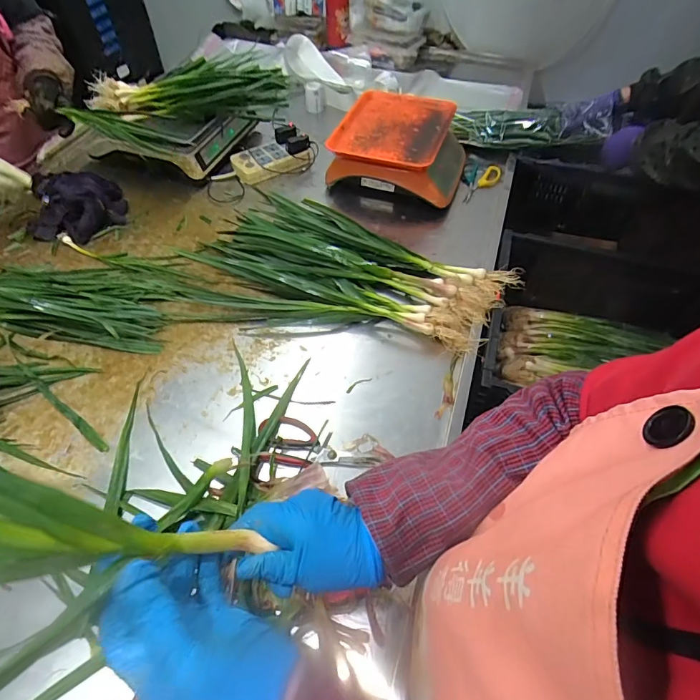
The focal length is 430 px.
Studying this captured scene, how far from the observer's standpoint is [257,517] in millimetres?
350

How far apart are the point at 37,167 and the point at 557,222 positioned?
150.1 cm

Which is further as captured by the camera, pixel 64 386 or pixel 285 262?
pixel 285 262

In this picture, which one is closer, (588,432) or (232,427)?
(588,432)

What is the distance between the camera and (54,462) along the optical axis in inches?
24.57

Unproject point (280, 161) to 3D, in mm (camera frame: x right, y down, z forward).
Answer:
(-168, -455, 1031)

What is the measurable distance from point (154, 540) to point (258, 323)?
20.09 inches

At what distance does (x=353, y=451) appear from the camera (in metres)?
0.626

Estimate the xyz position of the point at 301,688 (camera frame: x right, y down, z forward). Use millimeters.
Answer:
(-30, 211, 267)

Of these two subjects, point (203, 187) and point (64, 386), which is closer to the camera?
point (64, 386)

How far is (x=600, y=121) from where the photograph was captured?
1006 mm

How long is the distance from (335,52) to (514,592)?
164.6 centimetres

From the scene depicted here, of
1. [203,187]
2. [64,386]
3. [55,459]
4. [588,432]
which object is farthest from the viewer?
[203,187]

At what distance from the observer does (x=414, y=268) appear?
824 millimetres

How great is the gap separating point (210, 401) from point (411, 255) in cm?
46.2

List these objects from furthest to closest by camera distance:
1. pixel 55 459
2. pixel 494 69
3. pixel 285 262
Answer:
pixel 494 69 → pixel 285 262 → pixel 55 459

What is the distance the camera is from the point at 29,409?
0.678m

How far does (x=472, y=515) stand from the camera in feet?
1.118

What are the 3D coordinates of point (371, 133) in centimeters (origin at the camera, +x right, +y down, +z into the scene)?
(4.9, -48.9, 96.6)

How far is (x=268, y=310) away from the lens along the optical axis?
30.74 inches

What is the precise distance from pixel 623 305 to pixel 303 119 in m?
1.002

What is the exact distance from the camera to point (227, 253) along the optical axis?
0.867m

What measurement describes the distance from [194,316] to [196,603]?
0.552 m
